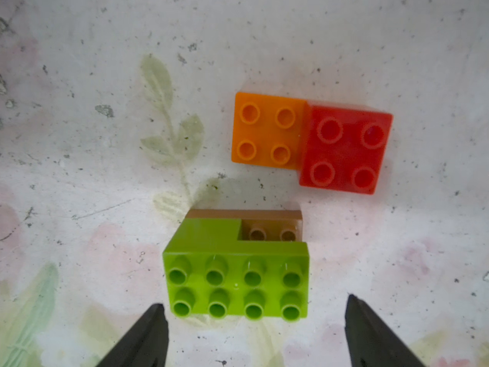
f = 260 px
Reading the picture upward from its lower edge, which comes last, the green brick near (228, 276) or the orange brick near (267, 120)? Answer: the orange brick
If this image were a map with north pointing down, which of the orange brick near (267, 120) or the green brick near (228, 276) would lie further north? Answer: the green brick
